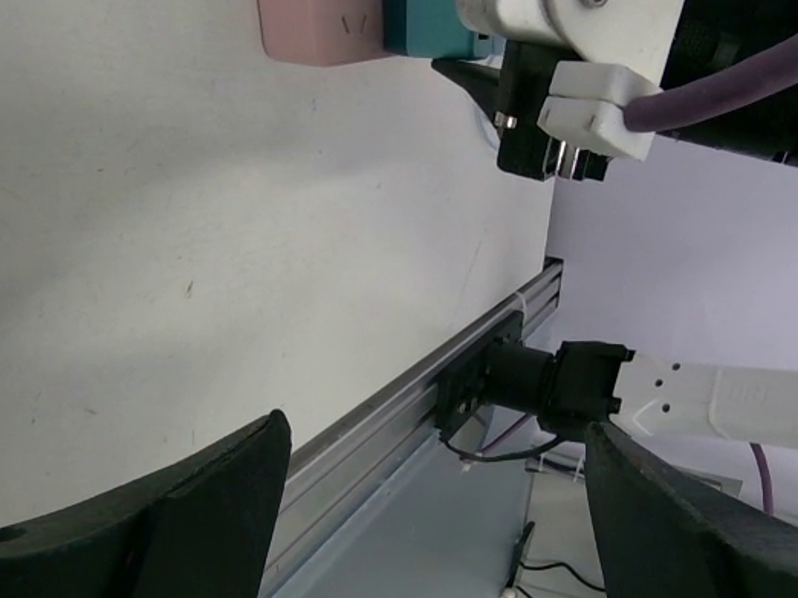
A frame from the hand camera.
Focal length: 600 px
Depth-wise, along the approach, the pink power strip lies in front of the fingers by 0.162 metres.
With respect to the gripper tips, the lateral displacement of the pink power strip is 0.053 metres left.
